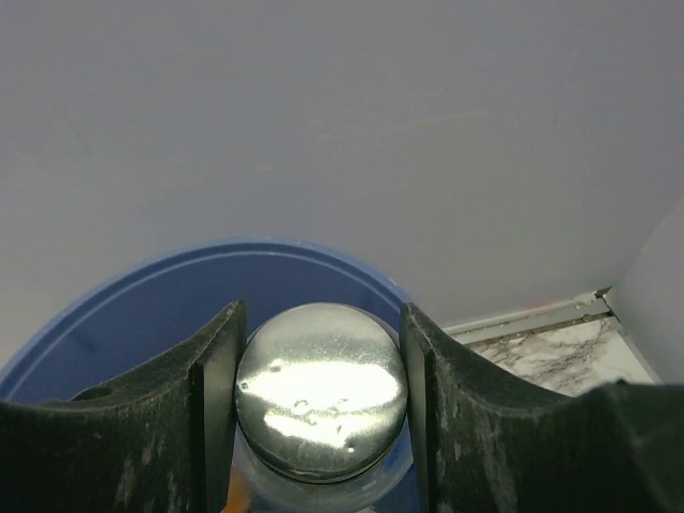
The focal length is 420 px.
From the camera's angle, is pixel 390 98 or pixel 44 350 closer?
pixel 44 350

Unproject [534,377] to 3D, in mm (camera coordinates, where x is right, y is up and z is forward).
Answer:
(222, -138, 487)

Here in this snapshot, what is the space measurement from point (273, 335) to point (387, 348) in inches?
1.34

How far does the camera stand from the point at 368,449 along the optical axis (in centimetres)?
10.9

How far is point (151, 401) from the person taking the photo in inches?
2.73

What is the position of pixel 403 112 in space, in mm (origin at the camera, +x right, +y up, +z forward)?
(41, 104, 296)

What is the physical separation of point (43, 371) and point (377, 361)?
0.20m

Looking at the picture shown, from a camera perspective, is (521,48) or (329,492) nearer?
(329,492)

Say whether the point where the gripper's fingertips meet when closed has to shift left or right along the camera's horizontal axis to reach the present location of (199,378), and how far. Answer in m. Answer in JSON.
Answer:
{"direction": "left", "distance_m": 0.025}

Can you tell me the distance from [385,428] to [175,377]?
5.6 centimetres

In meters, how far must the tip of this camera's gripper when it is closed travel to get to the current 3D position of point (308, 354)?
0.03

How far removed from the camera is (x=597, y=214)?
1.439 ft

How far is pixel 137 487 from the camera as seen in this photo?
66 millimetres

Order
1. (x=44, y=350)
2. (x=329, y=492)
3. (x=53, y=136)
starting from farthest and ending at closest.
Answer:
1. (x=53, y=136)
2. (x=44, y=350)
3. (x=329, y=492)

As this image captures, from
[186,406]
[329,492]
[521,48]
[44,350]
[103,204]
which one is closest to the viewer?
[186,406]

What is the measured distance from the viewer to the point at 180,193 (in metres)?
0.31

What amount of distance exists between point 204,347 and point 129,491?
4.1 centimetres

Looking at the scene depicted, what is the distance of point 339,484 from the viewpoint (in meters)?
0.11

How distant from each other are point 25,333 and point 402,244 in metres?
0.36

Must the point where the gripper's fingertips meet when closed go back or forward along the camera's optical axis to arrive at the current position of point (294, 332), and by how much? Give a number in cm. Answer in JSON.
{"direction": "back", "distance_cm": 2.4}

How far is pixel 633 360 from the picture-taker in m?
0.49

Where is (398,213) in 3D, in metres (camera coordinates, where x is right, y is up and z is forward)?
(0.047, 0.041, 0.372)

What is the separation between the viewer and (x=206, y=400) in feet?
0.31

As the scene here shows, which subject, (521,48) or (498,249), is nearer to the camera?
(521,48)

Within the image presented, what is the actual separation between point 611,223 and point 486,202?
178 mm

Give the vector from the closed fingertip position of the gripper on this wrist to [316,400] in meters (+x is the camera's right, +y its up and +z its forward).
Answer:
(-0.002, -0.018, -0.036)

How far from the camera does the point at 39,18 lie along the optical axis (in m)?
0.21
